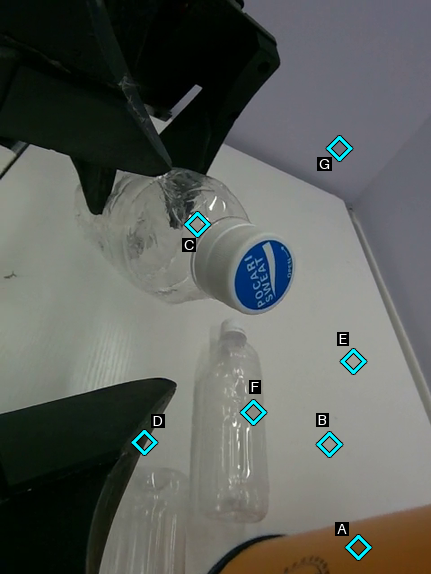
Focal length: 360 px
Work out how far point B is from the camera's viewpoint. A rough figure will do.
0.43 metres, roughly.

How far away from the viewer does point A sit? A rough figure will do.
Point A sits about 0.19 metres away.

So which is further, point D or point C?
Point C.

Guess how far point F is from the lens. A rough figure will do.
That's 0.41 metres.

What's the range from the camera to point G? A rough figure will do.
Depth: 0.88 metres.

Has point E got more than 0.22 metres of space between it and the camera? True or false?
true

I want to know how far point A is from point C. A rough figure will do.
~0.20 metres

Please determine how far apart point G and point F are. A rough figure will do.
Somewhere around 0.73 metres.

